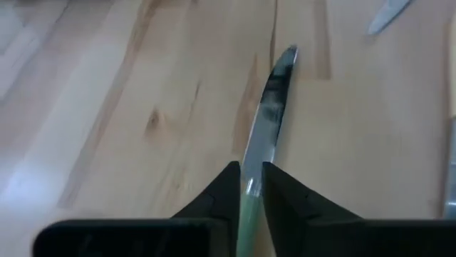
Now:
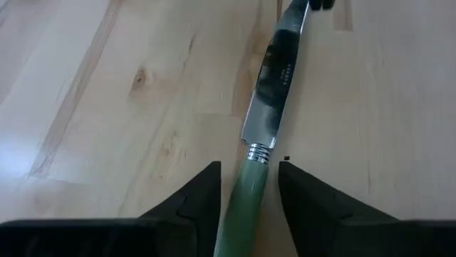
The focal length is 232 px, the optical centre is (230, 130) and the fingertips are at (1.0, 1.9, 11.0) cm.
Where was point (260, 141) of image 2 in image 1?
[257, 174]
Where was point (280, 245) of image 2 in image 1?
out of view
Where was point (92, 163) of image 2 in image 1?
[112, 196]
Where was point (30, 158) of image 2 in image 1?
[57, 193]
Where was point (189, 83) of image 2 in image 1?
[196, 124]
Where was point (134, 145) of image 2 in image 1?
[148, 179]
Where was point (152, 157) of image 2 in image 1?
[165, 190]
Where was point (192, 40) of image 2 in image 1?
[198, 86]
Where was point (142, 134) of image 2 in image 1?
[155, 170]
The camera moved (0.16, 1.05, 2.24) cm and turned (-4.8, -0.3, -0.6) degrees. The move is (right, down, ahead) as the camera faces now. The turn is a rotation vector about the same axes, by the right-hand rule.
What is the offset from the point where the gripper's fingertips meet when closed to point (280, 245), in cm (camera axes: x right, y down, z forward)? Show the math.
Same point in image 1: out of view, so can't triangulate
Depth ~ 10.0 cm
Right of the camera = (x - centre x) * depth / focal length = (280 - 230) * 10.0 / 232 = 2.2 cm
Down from the camera = (y - centre y) * depth / focal length = (245 - 130) * 10.0 / 232 = 5.0 cm
Offset = (right, down, depth) - fingertips = (2.2, 5.0, 10.0) - (1.0, 1.9, 11.0) = (1.2, 3.1, -1.0) cm
Would the fingertips close on that exact spot? no
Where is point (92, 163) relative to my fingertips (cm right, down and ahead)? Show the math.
Same point in image 1: (112, 196)
Lens distortion: small
Corrected for the turn = (112, 196) rotated by (4.8, 0.3, 0.6) degrees = (115, 174)
Shift in x = 115 - 92 = 23 px
Pixels from centre = 115 - 230 = -115 px
Depth = (focal length * move right - pixels from centre * move ahead) / shift = (232 * 0.16 - (-115) * 2.24) / 23 = (37.12 - (-257.6)) / 23 = 294.72 / 23 = 12.8 cm
Right of the camera = (x - centre x) * depth / focal length = (92 - 230) * 12.8 / 232 = -7.6 cm
Down from the camera = (y - centre y) * depth / focal length = (163 - 130) * 12.8 / 232 = 1.8 cm
Offset = (right, down, depth) - fingertips = (-7.6, 1.8, 12.8) - (1.0, 1.9, 11.0) = (-8.6, -0.1, 1.8) cm
Would the fingertips close on that exact spot? no
